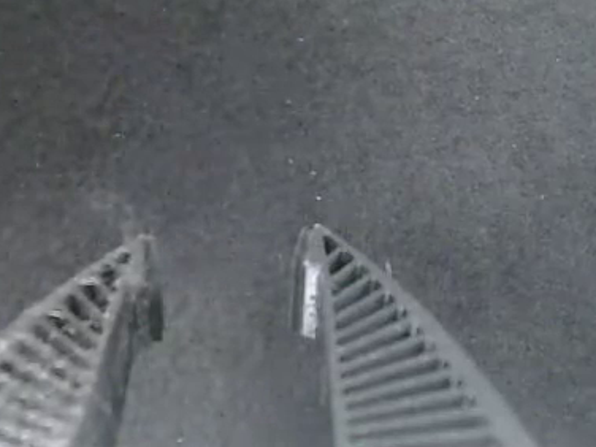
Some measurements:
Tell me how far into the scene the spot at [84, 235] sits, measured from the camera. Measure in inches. 7.0 inches.
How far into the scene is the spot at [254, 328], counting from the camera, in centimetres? 17.5 centimetres.
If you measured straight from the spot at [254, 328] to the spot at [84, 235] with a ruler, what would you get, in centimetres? 4.8 centimetres.
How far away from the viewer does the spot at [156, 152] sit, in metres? 0.185 metres.
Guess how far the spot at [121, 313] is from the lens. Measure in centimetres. 11.4 centimetres.
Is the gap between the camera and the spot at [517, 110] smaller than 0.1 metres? Nope.
